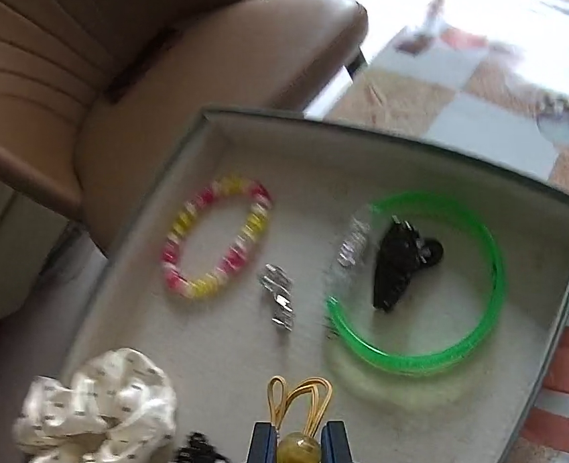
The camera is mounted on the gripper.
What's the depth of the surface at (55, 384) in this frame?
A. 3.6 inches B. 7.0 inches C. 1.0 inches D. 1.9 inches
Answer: B
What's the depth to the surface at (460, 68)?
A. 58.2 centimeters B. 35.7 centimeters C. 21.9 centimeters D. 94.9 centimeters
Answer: C
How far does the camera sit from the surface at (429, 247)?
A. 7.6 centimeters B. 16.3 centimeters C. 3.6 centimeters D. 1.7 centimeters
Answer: B
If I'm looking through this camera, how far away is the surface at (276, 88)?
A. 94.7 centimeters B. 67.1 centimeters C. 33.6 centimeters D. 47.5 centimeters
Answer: D
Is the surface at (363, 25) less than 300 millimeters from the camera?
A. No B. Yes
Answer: A
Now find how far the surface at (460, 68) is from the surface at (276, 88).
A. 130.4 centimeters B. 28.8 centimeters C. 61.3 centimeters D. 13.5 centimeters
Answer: B
